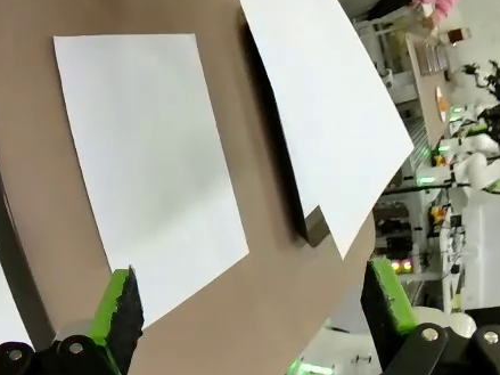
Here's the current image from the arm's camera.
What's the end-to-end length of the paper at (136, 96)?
Judging from the image, the paper at (136, 96) is about 295 millimeters long.
